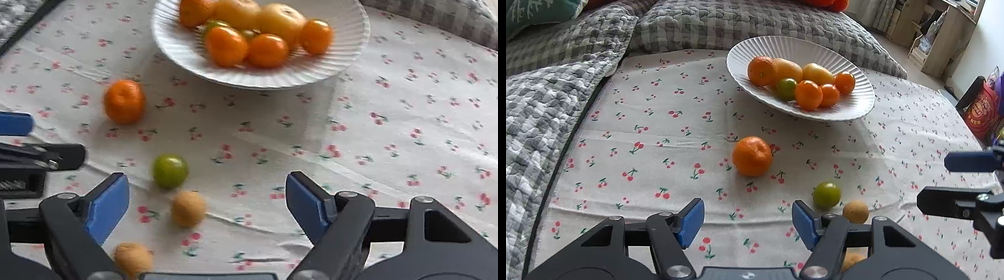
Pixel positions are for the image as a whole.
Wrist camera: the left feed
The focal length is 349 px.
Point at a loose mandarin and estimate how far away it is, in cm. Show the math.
Position in the image: (124, 100)
Opposite edges: (124, 79), (124, 125)
Span in the image = 125 - 79 = 46 px
Actual span ≈ 4.0 cm
Depth = focal length * actual span / span in the image = 349 * 4.0 / 46 = 30.3 cm
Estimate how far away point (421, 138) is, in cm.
27.1
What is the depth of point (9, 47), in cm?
40.3
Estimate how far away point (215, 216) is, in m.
0.243
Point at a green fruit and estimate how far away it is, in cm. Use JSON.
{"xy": [170, 170], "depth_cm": 25.0}
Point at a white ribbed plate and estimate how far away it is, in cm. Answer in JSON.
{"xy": [173, 51], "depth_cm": 30.5}
